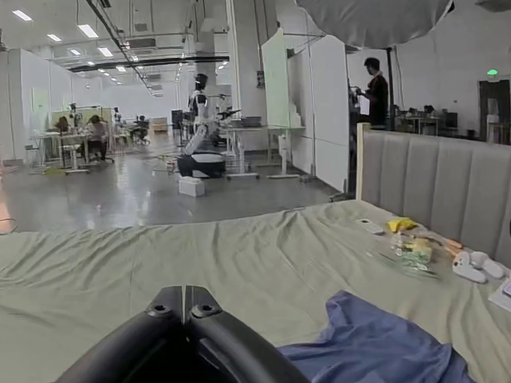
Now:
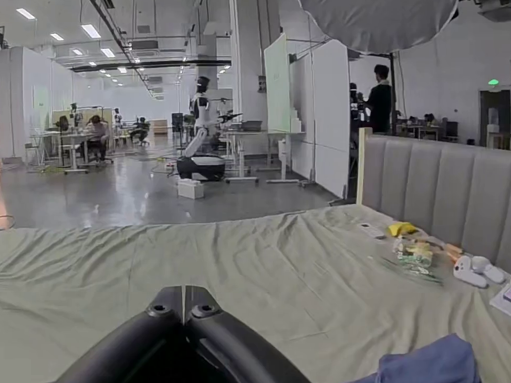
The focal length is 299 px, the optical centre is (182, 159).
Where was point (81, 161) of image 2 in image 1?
[82, 161]
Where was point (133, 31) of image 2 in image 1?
[130, 29]
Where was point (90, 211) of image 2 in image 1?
[92, 211]
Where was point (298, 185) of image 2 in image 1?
[298, 180]
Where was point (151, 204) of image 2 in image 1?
[153, 202]
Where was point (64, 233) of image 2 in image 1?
[66, 235]
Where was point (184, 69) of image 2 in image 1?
[183, 66]
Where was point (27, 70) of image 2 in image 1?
[25, 71]
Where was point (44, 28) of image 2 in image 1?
[41, 29]
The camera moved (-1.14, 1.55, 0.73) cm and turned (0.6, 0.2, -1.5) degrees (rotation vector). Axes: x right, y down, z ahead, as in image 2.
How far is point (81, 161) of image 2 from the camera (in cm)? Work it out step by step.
Match in image 1: (82, 161)
Lens distortion: small
Corrected for the turn = (82, 161) rotated by (-0.6, -0.2, 1.5) degrees = (81, 161)
Disparity in x = 81 − 81 = 0 px, too small to triangulate
Depth ≈ 612.1 cm
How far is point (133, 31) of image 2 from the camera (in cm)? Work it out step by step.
Match in image 1: (130, 29)
Lens distortion: too large to triangulate
Depth ≈ 848.5 cm
